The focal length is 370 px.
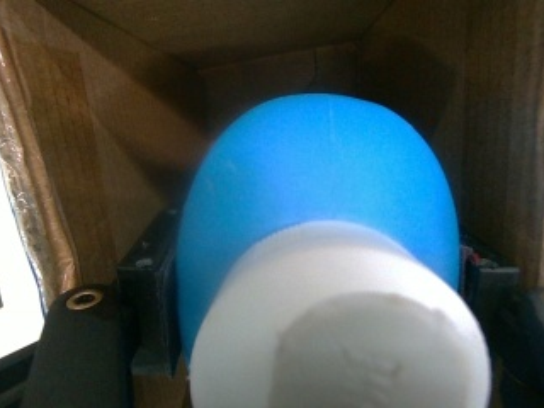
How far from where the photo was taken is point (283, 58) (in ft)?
0.721

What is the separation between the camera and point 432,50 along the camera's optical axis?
113 millimetres

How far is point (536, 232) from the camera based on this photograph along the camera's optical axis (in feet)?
0.208

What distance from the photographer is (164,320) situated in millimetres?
72

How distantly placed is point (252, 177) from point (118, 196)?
0.036 m

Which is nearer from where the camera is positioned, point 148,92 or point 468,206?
point 468,206

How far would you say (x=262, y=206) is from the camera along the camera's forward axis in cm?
7.0

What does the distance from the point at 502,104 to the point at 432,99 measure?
0.040 metres

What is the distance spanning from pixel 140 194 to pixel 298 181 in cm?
4.9

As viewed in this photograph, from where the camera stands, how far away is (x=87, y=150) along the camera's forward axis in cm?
9.0

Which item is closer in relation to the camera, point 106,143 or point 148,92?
point 106,143

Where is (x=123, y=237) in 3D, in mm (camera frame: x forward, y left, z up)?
(86, 35, -8)

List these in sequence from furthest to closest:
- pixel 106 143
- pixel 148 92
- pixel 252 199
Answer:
pixel 148 92
pixel 106 143
pixel 252 199

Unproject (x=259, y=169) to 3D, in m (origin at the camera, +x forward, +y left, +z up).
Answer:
(0.071, 0.003, 0.007)

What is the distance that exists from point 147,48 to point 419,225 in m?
0.118

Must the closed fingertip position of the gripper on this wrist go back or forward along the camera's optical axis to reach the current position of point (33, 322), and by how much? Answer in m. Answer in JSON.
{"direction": "forward", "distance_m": 0.173}

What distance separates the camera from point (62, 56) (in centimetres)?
8.3

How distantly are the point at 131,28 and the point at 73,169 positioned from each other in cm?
6.1

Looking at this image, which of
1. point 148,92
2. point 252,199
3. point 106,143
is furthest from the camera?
point 148,92

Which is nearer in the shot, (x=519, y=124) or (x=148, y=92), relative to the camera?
(x=519, y=124)

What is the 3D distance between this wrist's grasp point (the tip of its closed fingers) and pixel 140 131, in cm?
6.1

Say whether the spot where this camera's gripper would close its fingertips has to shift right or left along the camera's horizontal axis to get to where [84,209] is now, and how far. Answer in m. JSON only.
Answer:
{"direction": "left", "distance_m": 0.051}

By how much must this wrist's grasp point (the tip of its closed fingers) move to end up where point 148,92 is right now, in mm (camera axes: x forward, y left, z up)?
(21, 52, 49)

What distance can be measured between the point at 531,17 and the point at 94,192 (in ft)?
0.322

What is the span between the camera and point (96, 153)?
94 mm

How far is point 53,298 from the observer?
0.213 ft

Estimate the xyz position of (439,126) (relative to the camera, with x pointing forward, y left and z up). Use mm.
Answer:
(112, -50, 23)
